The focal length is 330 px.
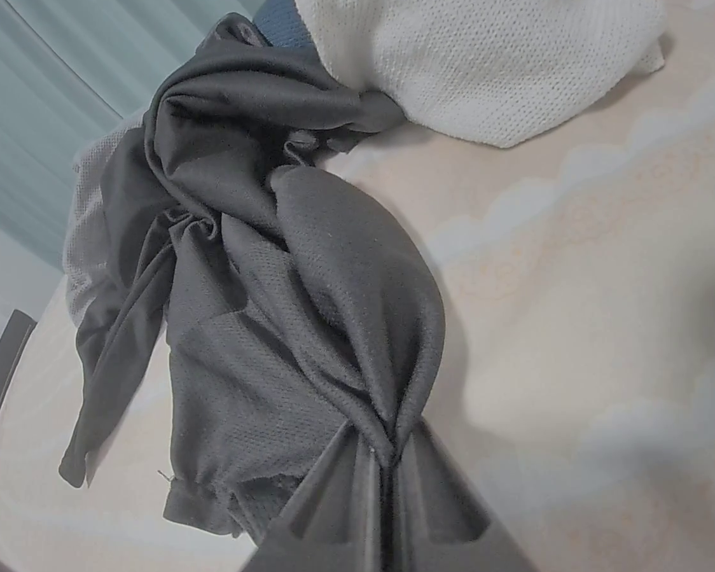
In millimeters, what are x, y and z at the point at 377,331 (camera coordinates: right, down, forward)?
(5, 12, 86)

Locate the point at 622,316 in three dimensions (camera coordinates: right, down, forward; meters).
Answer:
(0.063, 0.009, 0.065)

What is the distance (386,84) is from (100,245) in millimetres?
285

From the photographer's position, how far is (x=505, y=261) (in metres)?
0.092

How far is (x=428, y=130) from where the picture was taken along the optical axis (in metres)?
0.145

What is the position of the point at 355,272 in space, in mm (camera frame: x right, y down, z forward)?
(0, -4, 93)

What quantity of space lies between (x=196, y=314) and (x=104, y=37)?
1640mm

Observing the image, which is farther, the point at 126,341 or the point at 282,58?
the point at 126,341

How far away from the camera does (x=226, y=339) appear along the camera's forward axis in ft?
0.388

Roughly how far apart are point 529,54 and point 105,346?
28.5cm

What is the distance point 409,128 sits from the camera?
15.5cm

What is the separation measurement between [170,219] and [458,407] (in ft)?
0.717

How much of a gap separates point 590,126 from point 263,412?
0.485 ft

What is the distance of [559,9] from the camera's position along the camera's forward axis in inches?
3.13

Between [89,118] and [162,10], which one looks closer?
[162,10]

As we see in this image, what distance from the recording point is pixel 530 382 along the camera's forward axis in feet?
0.237

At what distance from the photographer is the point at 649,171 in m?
0.073

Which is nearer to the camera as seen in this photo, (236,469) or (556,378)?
(556,378)

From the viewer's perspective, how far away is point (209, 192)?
6.09 inches

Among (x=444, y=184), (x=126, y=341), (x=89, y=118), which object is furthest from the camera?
(x=89, y=118)

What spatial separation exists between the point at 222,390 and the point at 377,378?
6.3 cm

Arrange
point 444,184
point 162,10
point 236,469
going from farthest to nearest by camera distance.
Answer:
point 162,10, point 444,184, point 236,469

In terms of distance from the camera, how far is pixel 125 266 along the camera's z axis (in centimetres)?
21.3
